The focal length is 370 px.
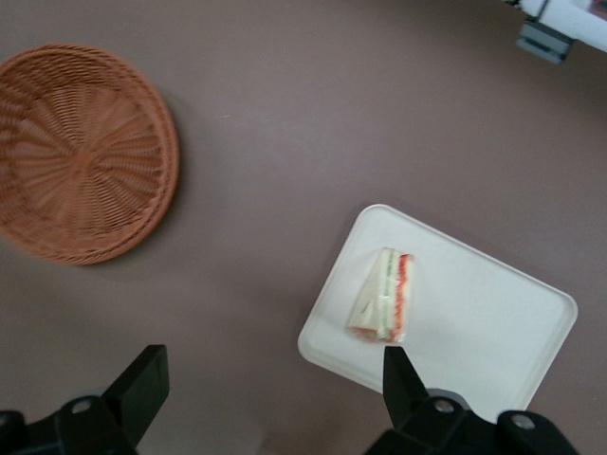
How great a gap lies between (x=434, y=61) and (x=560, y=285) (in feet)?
1.293

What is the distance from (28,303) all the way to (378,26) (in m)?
0.672

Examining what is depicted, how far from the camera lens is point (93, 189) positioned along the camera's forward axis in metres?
0.533

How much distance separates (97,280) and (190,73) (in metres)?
0.341

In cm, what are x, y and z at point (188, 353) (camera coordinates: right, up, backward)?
(-18.4, -18.8, -57.2)

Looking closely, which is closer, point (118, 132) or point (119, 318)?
point (118, 132)

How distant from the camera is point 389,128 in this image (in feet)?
1.789

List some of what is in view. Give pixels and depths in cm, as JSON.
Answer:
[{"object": "tray", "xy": [473, 327], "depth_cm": 57.2}, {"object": "basket", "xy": [82, 153], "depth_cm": 52.8}]

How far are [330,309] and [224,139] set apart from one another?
0.989ft

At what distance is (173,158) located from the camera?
19.16 inches

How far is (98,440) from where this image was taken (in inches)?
3.36

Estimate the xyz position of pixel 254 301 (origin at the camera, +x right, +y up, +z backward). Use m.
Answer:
(-0.079, -0.107, -0.566)

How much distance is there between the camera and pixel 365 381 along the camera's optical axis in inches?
22.71

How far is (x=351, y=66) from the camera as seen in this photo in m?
0.537

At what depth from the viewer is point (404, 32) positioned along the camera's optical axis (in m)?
0.533

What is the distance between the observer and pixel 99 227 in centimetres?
53.7
